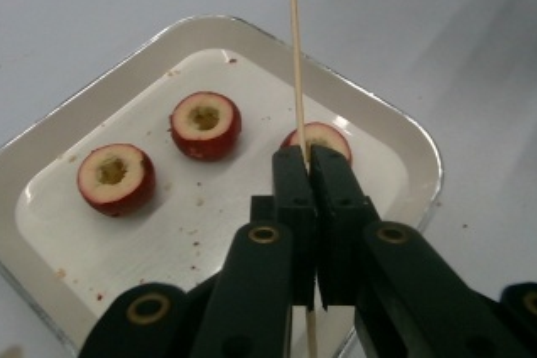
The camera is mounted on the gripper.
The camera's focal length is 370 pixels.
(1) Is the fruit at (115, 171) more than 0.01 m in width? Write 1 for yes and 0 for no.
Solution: 1
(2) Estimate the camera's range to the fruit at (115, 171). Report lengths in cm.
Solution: It's about 15.0 cm away.
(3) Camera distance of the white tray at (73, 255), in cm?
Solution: Maybe 14.4 cm.
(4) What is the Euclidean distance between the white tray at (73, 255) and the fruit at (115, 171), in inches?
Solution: About 1.4 in, straight-line.
